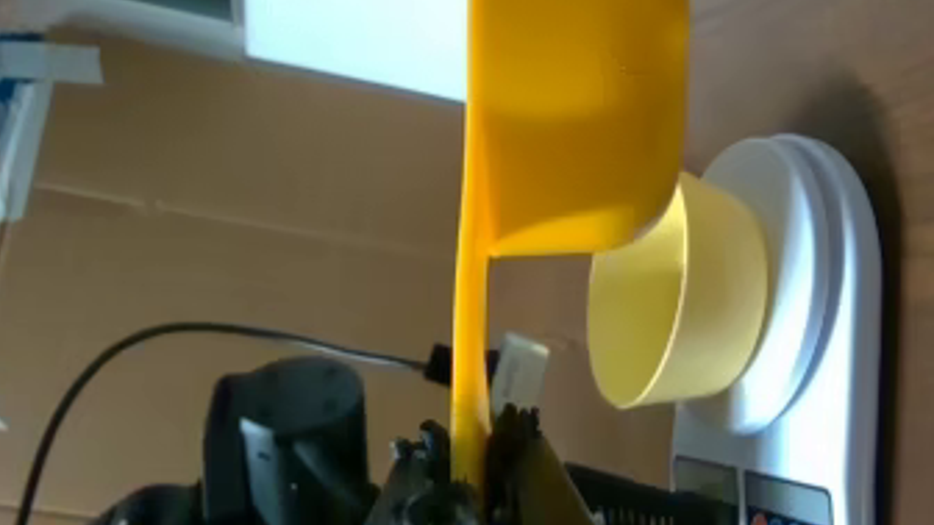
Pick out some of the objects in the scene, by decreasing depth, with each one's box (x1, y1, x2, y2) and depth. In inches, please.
1. cardboard sheet: [36, 33, 461, 258], 47.3 in
2. yellow cup: [587, 175, 770, 408], 14.6 in

